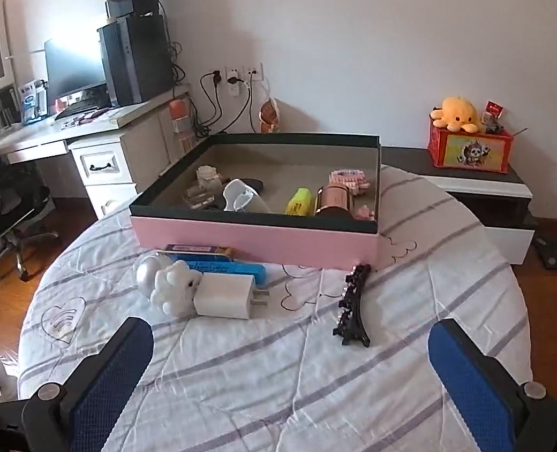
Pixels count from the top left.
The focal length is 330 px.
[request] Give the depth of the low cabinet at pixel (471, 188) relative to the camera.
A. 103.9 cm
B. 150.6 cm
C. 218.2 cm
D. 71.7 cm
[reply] A
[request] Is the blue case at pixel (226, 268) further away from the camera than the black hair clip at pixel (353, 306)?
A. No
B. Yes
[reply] B
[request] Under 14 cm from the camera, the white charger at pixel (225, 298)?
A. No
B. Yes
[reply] A
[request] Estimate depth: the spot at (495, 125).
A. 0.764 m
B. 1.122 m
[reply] B
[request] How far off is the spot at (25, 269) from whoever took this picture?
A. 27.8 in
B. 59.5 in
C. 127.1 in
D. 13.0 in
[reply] B
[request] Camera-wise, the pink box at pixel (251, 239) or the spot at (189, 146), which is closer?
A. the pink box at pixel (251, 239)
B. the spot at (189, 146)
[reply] A
